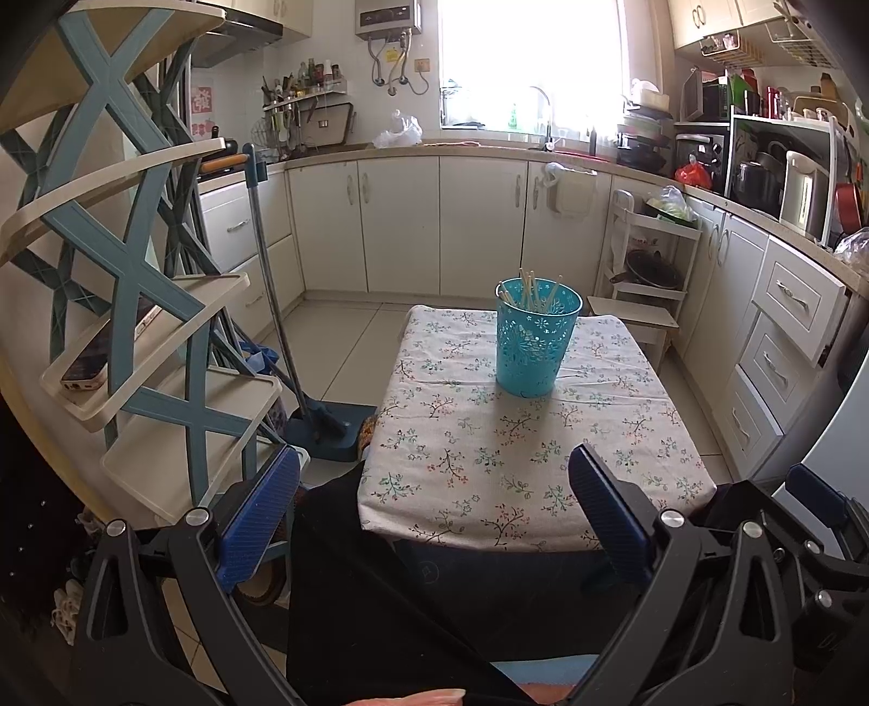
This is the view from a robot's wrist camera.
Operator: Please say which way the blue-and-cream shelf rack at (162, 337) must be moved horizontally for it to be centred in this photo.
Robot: right
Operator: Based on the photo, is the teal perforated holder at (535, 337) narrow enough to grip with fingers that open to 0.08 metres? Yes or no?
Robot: no
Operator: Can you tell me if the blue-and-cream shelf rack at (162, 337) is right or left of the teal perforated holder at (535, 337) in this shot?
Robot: left
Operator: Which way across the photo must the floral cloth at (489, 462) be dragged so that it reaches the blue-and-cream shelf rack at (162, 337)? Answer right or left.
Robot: left
